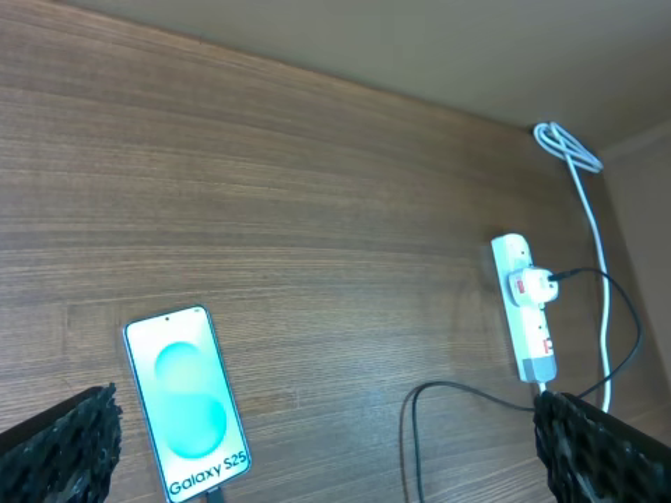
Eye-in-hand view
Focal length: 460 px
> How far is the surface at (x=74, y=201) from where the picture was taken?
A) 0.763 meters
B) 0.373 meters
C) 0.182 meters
B)
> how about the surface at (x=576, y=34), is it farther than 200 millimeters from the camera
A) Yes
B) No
A)
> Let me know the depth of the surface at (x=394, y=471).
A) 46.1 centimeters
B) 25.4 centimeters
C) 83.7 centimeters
A)
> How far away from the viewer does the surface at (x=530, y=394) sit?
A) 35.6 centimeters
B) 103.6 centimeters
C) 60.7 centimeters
C)
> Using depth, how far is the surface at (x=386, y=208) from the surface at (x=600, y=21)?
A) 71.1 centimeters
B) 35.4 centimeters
B)
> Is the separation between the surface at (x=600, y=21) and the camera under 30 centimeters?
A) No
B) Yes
A)
